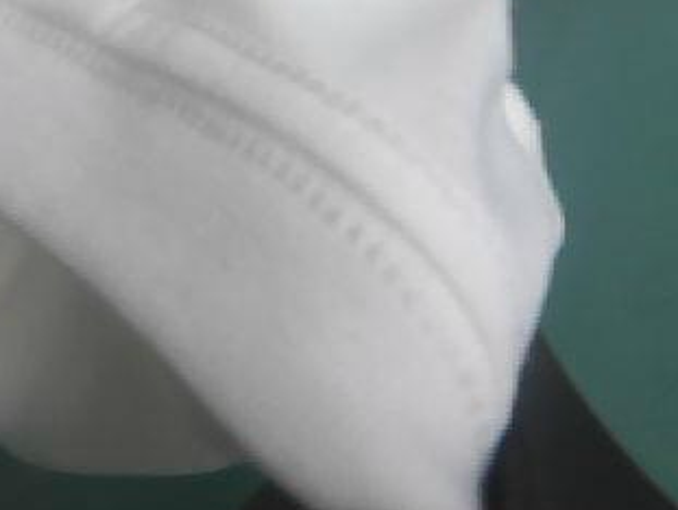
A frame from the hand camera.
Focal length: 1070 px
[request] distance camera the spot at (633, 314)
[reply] roughly 211 millimetres
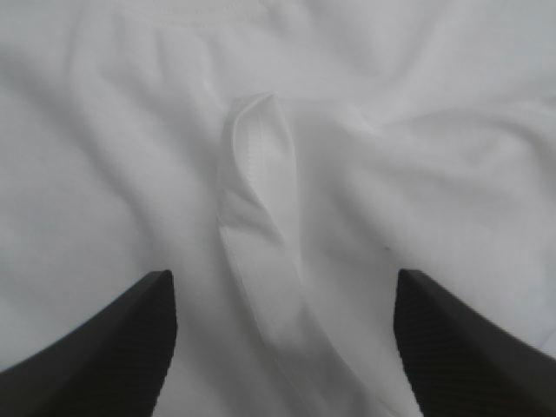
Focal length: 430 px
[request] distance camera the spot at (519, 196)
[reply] roughly 165 millimetres
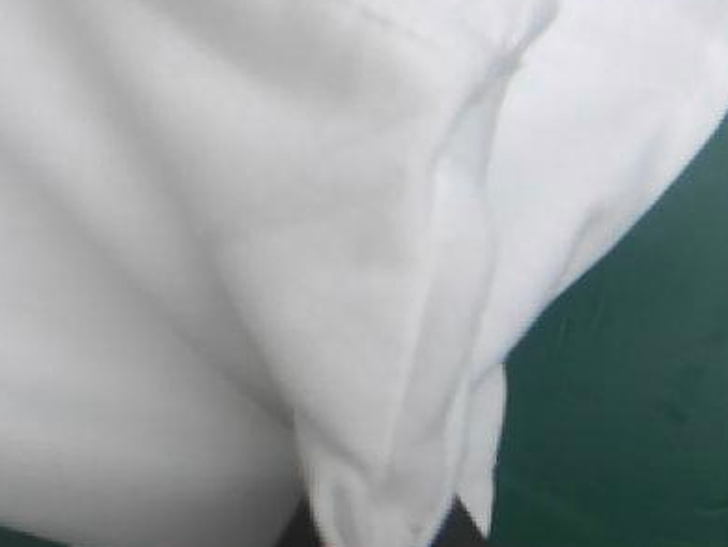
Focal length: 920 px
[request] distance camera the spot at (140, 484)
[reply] roughly 154 millimetres
